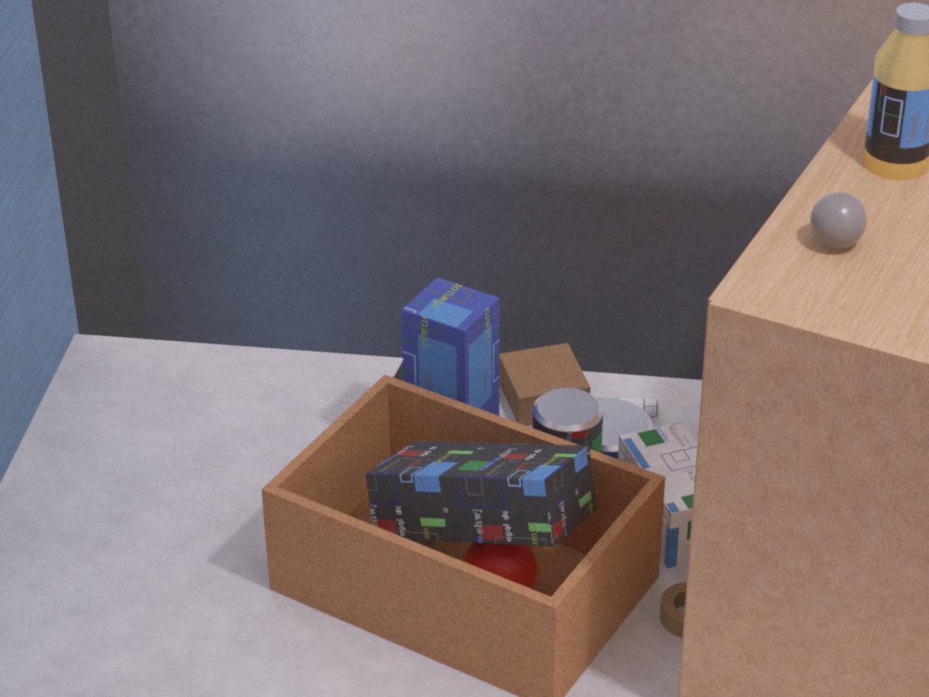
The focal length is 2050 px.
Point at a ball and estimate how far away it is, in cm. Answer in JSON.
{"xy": [838, 220], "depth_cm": 153.7}
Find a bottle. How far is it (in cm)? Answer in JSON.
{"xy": [900, 100], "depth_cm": 160.5}
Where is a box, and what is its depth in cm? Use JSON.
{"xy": [537, 376], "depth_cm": 209.2}
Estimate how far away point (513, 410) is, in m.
2.096
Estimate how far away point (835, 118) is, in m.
2.286
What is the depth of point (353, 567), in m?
1.807
